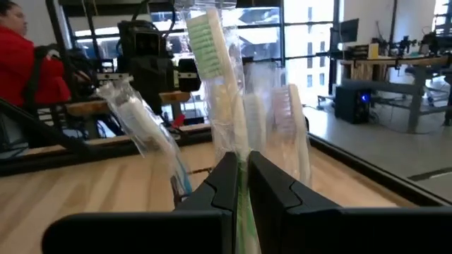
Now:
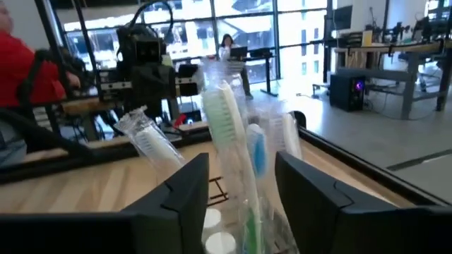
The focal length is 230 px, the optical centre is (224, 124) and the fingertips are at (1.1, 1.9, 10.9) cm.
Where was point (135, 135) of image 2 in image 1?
[119, 105]
